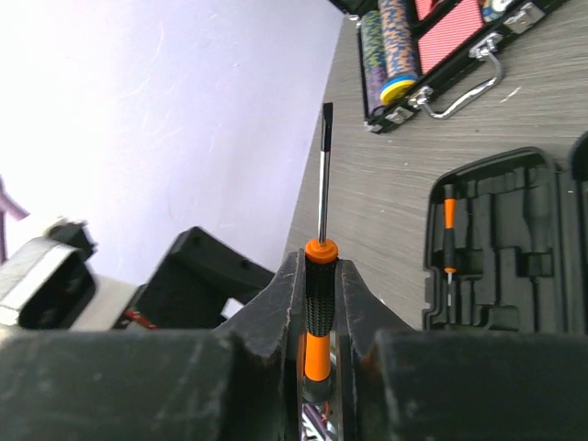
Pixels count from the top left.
- Give me the range from the camera to pixel column 118, row 318. I need it in centimeters. Just the number.
= 23.1
- Please determine how far apart pixel column 118, row 318 and pixel column 346, row 295 are. I need it in centimeters. Just the number.
= 17.4
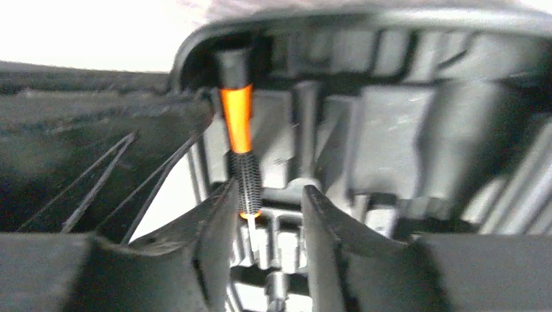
- Give me the range from the camera to pixel column 496, row 129. I need it in centimeters. Just the number.
= 11.4
- Please determine how far apart pixel column 64, row 54 and pixel column 72, row 276 are. I need it in centimeters. Just the number.
= 17.1
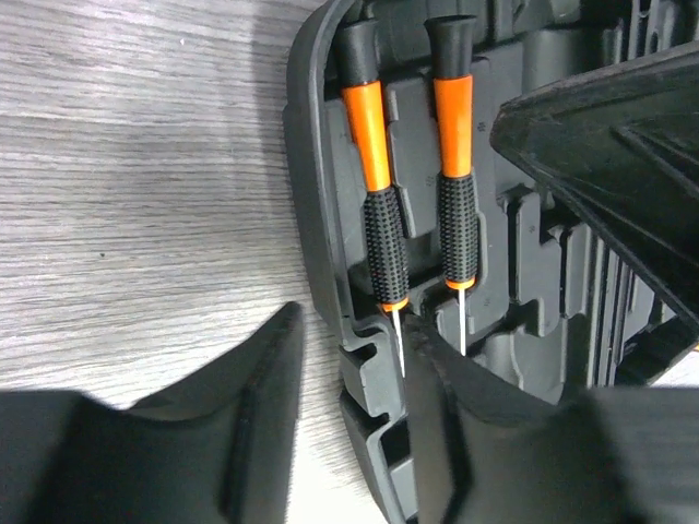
- Give me the range from the camera to pixel column 251, row 406. I need it in centimeters. Just the number.
= 7.8
- Please determine how far apart pixel column 459, row 237 and pixel column 392, row 166 are. I need it in centimeters. Just the number.
= 3.8
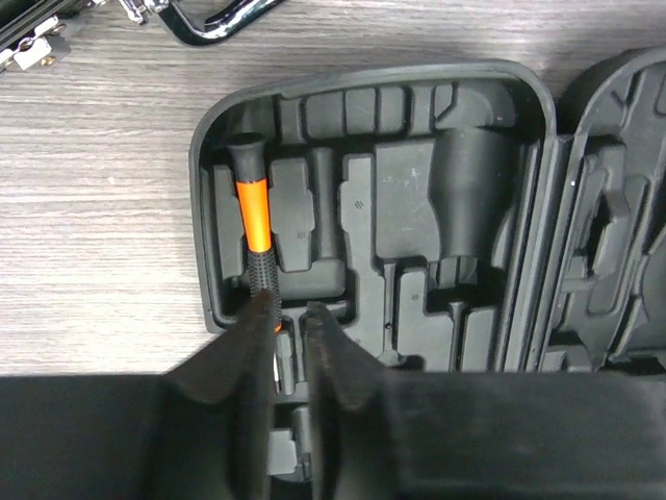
- Give me the range from the camera to pixel column 183, row 258. I need it in centimeters. Just the number.
= 21.9
- Please determine how far apart pixel column 112, row 303 and pixel column 183, row 258 are. I need it in centimeters. Just the number.
= 4.7
